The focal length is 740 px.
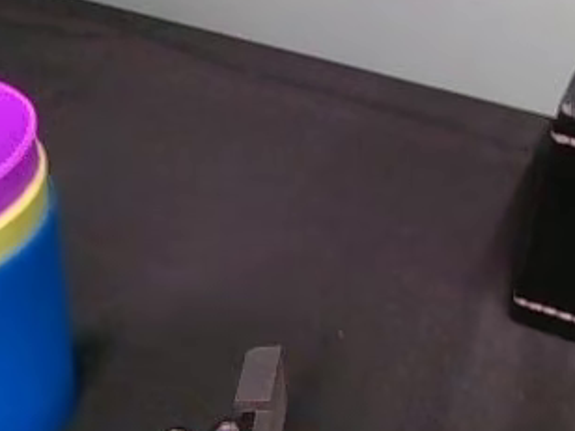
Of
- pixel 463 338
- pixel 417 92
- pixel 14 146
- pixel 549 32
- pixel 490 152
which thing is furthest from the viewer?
pixel 549 32

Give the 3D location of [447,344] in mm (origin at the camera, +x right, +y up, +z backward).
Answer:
(58, -47, -267)

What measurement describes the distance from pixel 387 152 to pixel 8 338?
20.5cm

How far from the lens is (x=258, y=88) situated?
0.40 metres

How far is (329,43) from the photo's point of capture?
2.402 feet

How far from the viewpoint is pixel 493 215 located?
31.9 cm

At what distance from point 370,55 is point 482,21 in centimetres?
12.5

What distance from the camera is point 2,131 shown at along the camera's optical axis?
0.21 metres

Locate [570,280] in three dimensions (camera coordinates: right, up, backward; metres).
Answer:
(0.098, -0.023, -0.248)

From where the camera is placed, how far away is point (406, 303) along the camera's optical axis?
28.3 centimetres

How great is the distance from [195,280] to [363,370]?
0.08 meters

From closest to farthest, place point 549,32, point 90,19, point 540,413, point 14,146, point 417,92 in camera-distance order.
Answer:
point 14,146 → point 540,413 → point 417,92 → point 90,19 → point 549,32

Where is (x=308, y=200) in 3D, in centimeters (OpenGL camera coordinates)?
(1.0, 0.7, -33.1)

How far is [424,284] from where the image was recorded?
11.39 inches

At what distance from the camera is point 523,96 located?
0.65 meters

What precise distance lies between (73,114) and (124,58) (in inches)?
2.34

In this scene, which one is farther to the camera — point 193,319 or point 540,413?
point 193,319

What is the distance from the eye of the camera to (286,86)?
0.40 metres

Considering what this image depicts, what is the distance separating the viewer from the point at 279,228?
31.7 centimetres

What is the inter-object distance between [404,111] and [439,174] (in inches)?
2.19

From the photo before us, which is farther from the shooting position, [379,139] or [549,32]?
[549,32]

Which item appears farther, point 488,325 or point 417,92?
point 417,92

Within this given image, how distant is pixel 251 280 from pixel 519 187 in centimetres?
13.3
